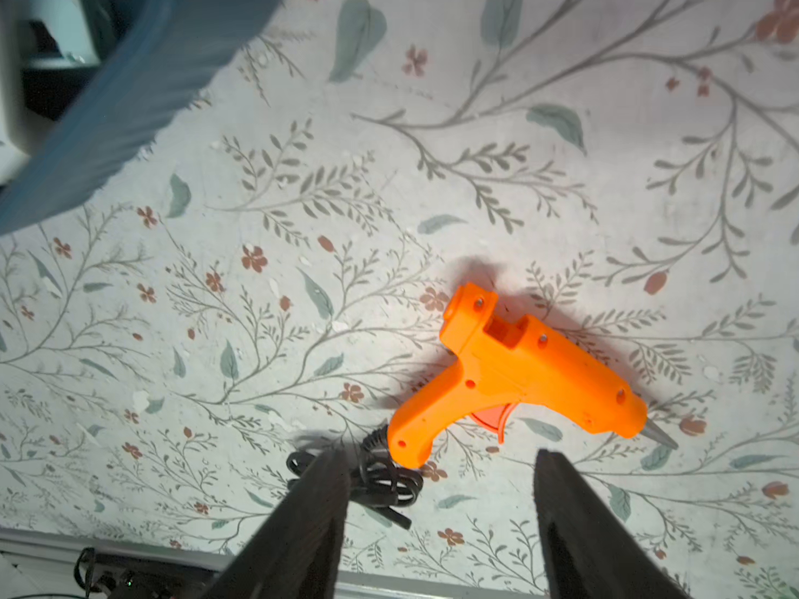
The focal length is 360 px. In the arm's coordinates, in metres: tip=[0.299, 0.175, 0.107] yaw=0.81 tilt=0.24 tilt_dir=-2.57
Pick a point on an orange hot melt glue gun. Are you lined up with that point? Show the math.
Orange hot melt glue gun: at (517, 363)
Spot straight below the gripper: (483, 315)
Error right in the picture ≈ 0.018 m
Error up in the picture ≈ -0.020 m
Picture right, in the arm's axes = (cos(yaw), sin(yaw)) = (cos(0.81), sin(0.81)) = (0.689, 0.724)
Picture up, in the arm's axes = (-sin(yaw), cos(yaw)) = (-0.724, 0.689)
Move = error right × picture right + error up × picture up = 0.018 × (0.689, 0.724) + (-0.020) × (-0.724, 0.689) = (0.027, -0.001) m
Goal = tip + move = (0.299, 0.175) + (0.027, -0.001) = (0.326, 0.174) m
Distance to move = √(0.027² + (-0.001)²) = 0.027 m
Lined up (within 0.02 m)? 0.027 ≥ 0.02, so no
